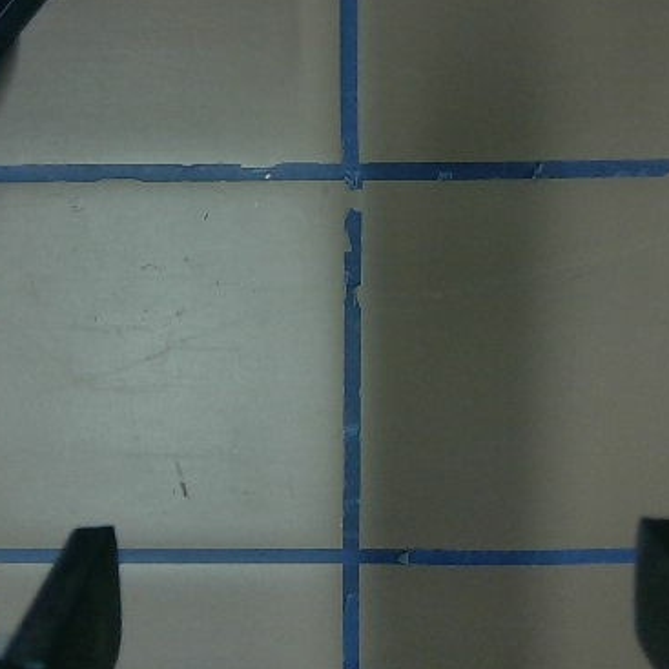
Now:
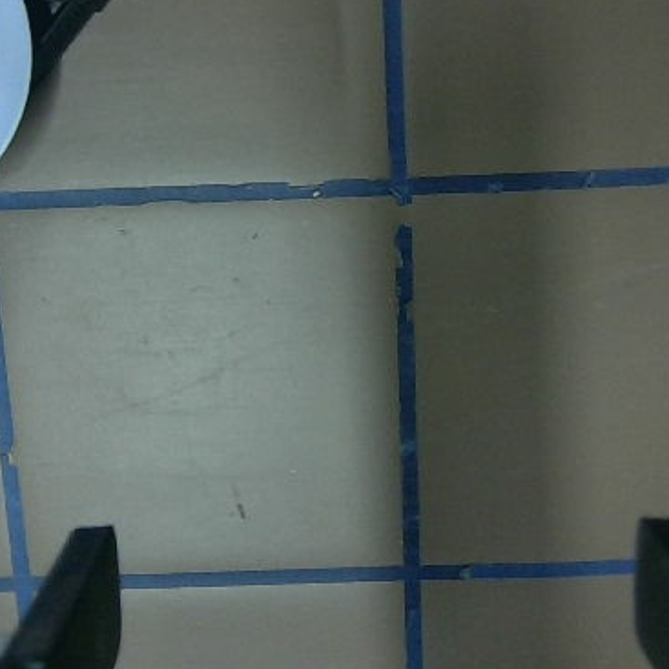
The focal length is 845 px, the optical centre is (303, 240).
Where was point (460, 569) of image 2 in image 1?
[399, 554]
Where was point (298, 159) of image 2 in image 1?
[250, 141]
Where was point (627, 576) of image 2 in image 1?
[572, 567]
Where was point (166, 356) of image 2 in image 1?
[115, 333]
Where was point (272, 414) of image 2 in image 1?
[219, 394]
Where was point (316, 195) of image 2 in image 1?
[268, 178]
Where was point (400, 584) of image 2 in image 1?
[339, 567]
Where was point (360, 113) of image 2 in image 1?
[313, 98]
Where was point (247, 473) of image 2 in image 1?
[192, 452]
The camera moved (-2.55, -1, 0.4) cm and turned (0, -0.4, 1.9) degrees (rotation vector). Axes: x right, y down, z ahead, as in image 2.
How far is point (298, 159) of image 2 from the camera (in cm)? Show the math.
In image 1: (250, 141)
Lens distortion: small
Without the rotation = (250, 141) rotated by (0, 0.4, -1.9) degrees = (253, 143)
Shift in x = 253 - 298 = -45 px
Pixels from centre = 253 - 303 = -50 px
Depth = (focal length · move right - pixels from centre · move ahead) / shift = (845 · (-2.55) - (-50) · 0.4) / (-45) = (-2154.75 - (-20)) / (-45) = -2134.75 / (-45) = 47.4 cm
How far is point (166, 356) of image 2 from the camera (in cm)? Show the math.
In image 1: (115, 333)
Lens distortion: small
Without the rotation = (115, 333) rotated by (0, 0.4, -1.9) degrees = (124, 339)
Shift in x = 124 - 166 = -42 px
Pixels from centre = 124 - 303 = -179 px
Depth = (focal length · move right - pixels from centre · move ahead) / shift = (845 · (-2.55) - (-179) · 0.4) / (-42) = (-2154.75 - (-71.6)) / (-42) = -2083.15 / (-42) = 49.6 cm
